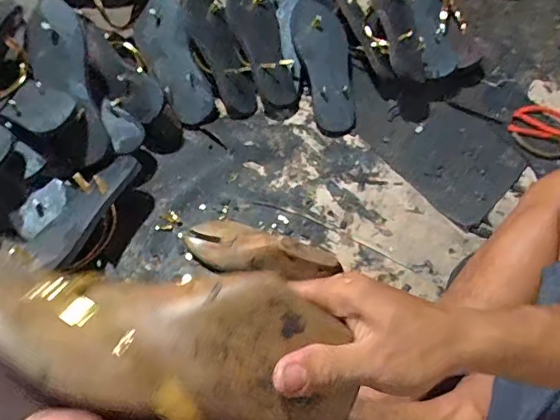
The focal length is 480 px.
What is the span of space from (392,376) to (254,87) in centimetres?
64.0

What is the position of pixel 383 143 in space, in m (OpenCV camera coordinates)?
(0.173, -0.112, 0.803)

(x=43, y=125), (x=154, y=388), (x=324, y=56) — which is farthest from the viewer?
(x=324, y=56)

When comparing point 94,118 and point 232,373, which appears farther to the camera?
point 94,118

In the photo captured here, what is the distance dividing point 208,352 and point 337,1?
78.6 cm

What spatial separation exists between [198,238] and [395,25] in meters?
0.486

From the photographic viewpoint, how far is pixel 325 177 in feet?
2.563

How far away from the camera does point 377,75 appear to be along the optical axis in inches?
32.71

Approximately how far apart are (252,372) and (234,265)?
1.329ft

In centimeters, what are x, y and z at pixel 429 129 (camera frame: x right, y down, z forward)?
(25.1, -13.6, 80.5)

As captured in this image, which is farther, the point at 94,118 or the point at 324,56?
the point at 324,56

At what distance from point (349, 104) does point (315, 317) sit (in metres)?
0.591

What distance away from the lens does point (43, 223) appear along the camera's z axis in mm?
679

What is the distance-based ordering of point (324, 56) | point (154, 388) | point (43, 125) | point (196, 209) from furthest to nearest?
point (324, 56)
point (196, 209)
point (43, 125)
point (154, 388)

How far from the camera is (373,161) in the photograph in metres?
0.784

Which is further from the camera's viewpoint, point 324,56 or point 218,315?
point 324,56

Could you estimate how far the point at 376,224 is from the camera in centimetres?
74.1

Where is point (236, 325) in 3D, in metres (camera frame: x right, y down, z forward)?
(-0.024, 0.064, 0.265)

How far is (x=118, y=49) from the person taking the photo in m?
0.800

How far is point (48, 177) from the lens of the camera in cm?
69.7

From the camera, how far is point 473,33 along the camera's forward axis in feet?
2.812

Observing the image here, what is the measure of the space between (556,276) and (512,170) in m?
0.333

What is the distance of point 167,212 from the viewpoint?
2.412ft
